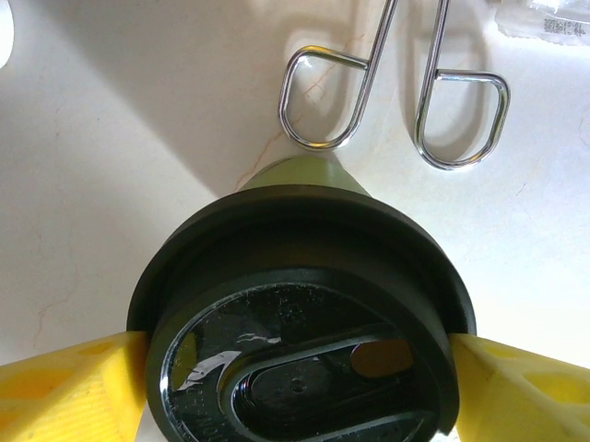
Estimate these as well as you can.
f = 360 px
Find the distance between the point at <21, 293> and the takeout coffee at <304, 276>. Answer in mm. Reply in plain English. -> They're about 230 millimeters apart.
Need the farther of the takeout coffee at <304, 276> and the point at <211, 104> from the camera. Reply in plain English. -> The point at <211, 104> is the farther one.
Given the point at <526, 359> and the point at <573, 215>, return the one farther from the camera. Reply in plain English. -> The point at <573, 215> lies farther out.
Could you estimate how far the point at <581, 176> is from the camera in mm? Reply in plain English. -> Roughly 182 millimeters.
At what distance from the camera does the point at <203, 32> appear in mm? Reply in plain English. -> Maybe 164 millimeters.
Less than 500 millimeters from the camera: is that where the point at <503, 340> is? Write 1 for yes and 0 for no. -> 1
